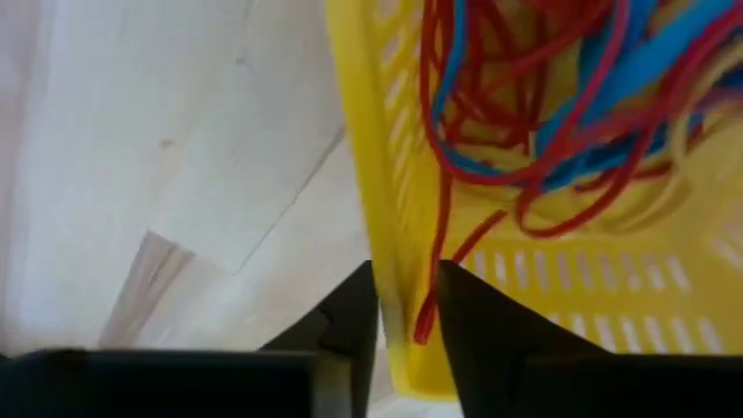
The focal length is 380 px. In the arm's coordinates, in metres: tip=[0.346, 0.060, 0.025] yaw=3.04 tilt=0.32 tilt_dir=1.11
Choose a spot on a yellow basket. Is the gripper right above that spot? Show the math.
Yellow basket: pixel (639, 288)
Going straight down, the gripper lands at: (408, 274)
Gap right in the image ≈ 0.075 m
Gap up in the image ≈ -0.013 m
Image right, in the arm's axes = (cos(yaw), sin(yaw)) = (cos(3.04), sin(3.04)) = (-0.995, 0.101)
Image up, in the arm's axes = (-sin(yaw), cos(yaw)) = (-0.101, -0.995)
Move = gap right · image right + gap up · image up = 0.075 · (-0.995, 0.101) + (-0.013) · (-0.101, -0.995) = (-0.073, 0.021) m
New position = tip + move = (0.346, 0.060) + (-0.073, 0.021) = (0.273, 0.081) m
Length of the move = √((-0.073)² + 0.021²) = 0.076 m
Lined up (within 0.02 m)? 0.076 ≥ 0.02, so no
